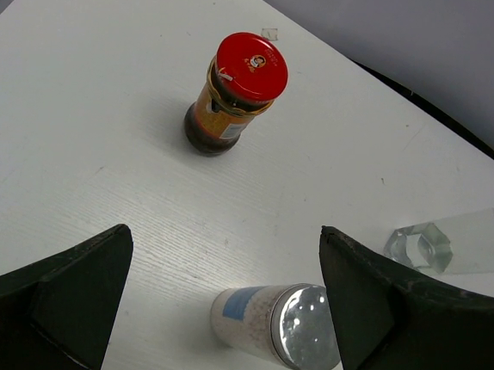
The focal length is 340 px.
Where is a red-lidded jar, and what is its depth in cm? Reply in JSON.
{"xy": [247, 76], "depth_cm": 27.9}
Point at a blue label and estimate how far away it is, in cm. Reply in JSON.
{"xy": [236, 304], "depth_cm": 29.4}
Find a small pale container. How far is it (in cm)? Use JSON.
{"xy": [280, 324], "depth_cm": 21.9}
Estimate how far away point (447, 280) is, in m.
0.484
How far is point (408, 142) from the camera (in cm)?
53.0
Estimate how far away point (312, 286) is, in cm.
23.3
